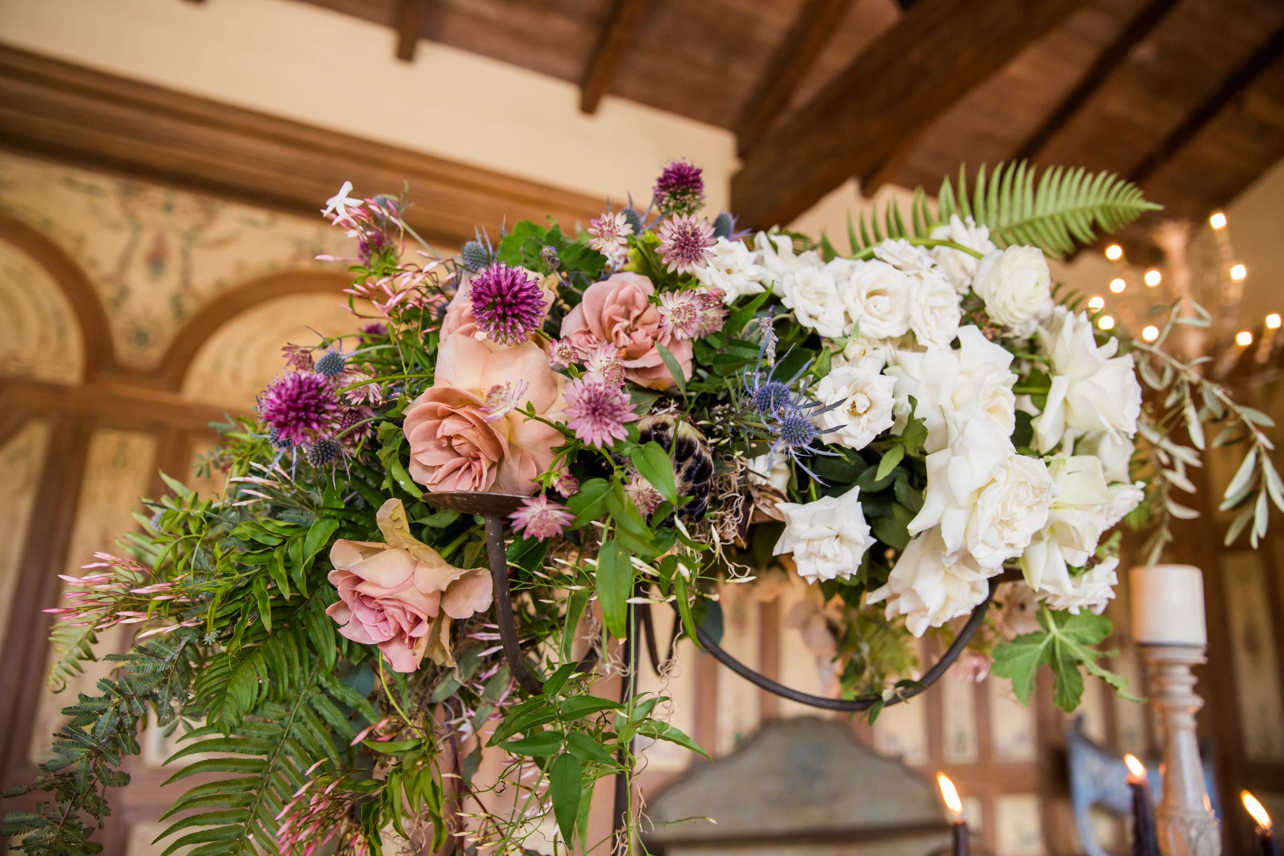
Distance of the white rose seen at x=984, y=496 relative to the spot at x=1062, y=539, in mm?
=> Approximately 105 mm.
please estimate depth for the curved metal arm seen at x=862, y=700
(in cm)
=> Approximately 64.8 cm.
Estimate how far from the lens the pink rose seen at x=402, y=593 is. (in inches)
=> Approximately 19.6 in.
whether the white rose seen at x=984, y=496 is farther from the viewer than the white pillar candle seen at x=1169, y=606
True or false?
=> False.
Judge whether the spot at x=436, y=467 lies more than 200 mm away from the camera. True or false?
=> True.
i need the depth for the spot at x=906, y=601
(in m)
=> Approximately 0.581 m.
